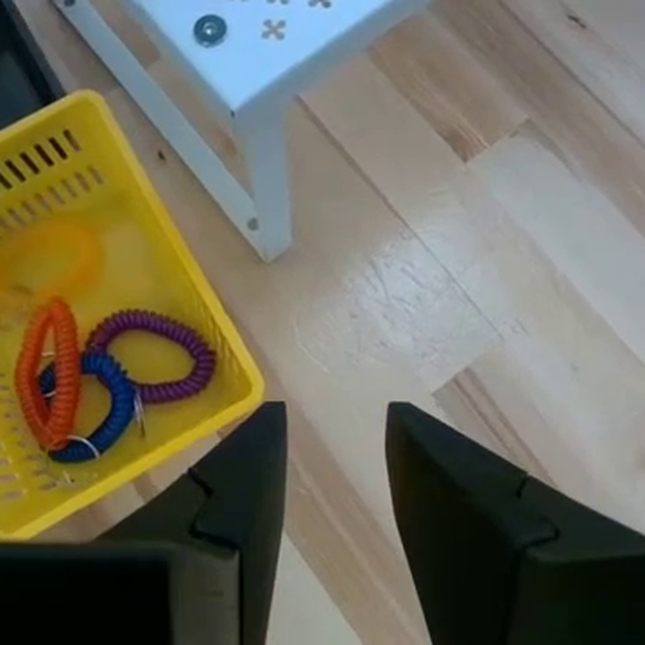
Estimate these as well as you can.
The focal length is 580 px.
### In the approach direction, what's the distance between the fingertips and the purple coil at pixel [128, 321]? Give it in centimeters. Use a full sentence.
Along the tool axis, the purple coil at pixel [128, 321] sits beyond the tool tip by 16.1 cm.

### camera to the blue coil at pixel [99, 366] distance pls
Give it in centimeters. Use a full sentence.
From the lens, the blue coil at pixel [99, 366] is about 25.7 cm away.

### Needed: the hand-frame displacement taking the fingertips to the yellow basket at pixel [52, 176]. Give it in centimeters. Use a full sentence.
My fingers reach the yellow basket at pixel [52, 176] once I move 11.8 cm left, 2.6 cm up and 18.4 cm forward.

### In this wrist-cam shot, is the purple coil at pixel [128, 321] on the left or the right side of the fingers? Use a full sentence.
Aligning the TCP with the purple coil at pixel [128, 321] requires a shift to the left.

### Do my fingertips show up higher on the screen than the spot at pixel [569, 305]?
No.

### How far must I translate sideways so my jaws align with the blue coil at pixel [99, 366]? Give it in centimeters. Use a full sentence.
The left/right gap between the gripper fingers and the blue coil at pixel [99, 366] measures 9.1 cm left.

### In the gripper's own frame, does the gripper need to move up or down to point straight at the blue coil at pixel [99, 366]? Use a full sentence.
To aim directly at the blue coil at pixel [99, 366], the end effector must shift, in its own frame, down.

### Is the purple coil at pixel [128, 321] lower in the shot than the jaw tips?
No.

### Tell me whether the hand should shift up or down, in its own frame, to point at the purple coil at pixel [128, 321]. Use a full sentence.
To aim directly at the purple coil at pixel [128, 321], the end effector must shift, in its own frame, down.

